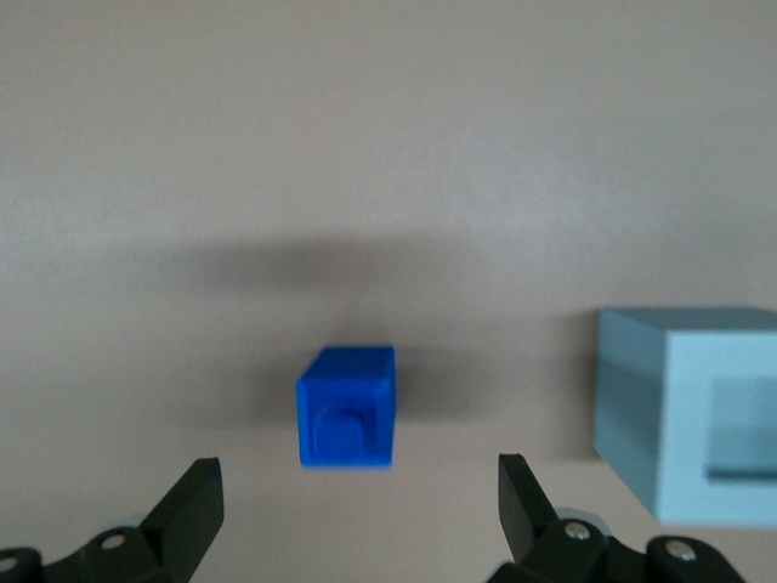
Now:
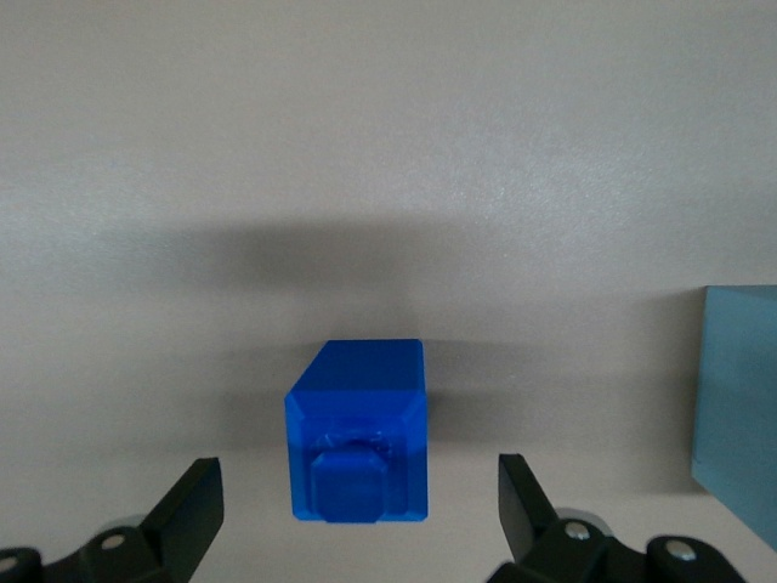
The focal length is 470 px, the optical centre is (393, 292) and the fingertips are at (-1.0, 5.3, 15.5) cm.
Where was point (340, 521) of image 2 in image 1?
[332, 466]
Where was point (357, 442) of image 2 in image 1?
[344, 412]
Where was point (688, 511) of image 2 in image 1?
[589, 475]
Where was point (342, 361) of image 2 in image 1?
[336, 359]
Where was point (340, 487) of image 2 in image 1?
[332, 442]
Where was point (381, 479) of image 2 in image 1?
[359, 437]
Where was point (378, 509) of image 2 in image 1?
[357, 456]
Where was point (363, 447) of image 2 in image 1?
[348, 416]
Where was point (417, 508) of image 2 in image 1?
[383, 456]
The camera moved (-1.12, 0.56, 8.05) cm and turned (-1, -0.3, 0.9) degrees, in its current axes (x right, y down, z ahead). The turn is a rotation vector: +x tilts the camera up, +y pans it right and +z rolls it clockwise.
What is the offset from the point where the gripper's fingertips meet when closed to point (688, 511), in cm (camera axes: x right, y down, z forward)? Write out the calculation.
Match in image 1: (589, 475)
Lens distortion: small
Without the rotation = (589, 475) rotated by (1, 0.3, -0.9) degrees = (593, 463)
Disparity in x = 593 - 688 = -95 px
Pixels from centre = 593 - 393 = 200 px
Depth = (focal length × move right - pixels from centre × move ahead) / disparity = (470 × (-1.12) - 200 × 8.05) / (-95) = (-526.4 - 1610) / (-95) = -2136.4 / (-95) = 22.5 cm
Right of the camera ≈ 14.3 cm
Down from the camera ≈ 10.7 cm
Offset = (right, down, depth) - fingertips = (14.3, 10.7, 22.5) - (-1.0, 5.3, 15.5) = (15.3, 5.4, 7.0) cm
Between the fingers? no
